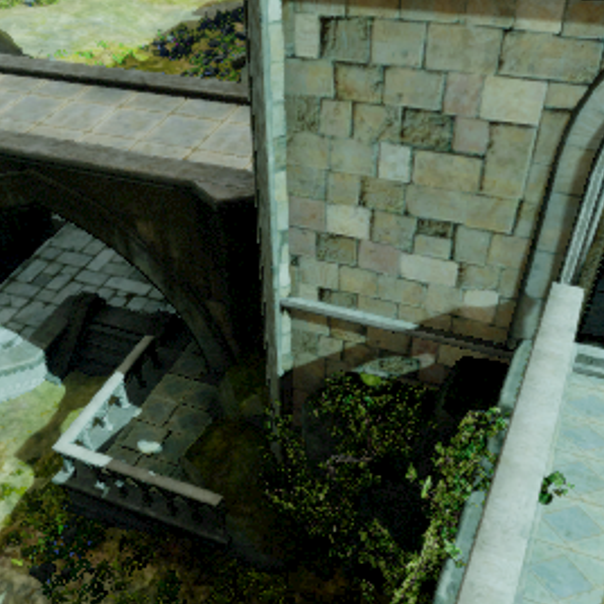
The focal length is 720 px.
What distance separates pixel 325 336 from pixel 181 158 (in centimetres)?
509

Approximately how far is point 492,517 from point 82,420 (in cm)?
1054

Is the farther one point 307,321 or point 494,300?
point 307,321

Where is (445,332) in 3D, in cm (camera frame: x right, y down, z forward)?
(196, 50, 1031)

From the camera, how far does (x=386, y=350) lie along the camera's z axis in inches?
431

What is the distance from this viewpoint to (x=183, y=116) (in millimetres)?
16178

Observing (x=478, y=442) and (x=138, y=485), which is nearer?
(x=478, y=442)

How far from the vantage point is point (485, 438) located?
7.81m

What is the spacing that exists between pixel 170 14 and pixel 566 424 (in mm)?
36635

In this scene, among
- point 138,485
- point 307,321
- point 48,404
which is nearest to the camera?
point 307,321

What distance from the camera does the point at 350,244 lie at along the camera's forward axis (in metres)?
10.1

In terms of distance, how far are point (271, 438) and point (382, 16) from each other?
6774 mm

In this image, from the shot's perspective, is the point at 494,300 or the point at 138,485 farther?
the point at 138,485

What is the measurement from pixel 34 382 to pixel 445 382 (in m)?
11.2

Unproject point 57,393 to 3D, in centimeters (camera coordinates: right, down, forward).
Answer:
(-617, 234, 1751)

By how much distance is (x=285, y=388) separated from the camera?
12165mm

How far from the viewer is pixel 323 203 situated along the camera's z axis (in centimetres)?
989

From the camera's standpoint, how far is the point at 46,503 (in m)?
14.9

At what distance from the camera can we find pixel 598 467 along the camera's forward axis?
26.7 feet

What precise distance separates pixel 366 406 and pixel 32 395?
1024cm

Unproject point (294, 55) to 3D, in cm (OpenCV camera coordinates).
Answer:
(-14, -276, 888)

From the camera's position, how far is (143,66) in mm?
33950

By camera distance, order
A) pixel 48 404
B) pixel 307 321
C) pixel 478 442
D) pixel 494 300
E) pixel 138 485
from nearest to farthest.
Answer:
pixel 478 442 < pixel 494 300 < pixel 307 321 < pixel 138 485 < pixel 48 404
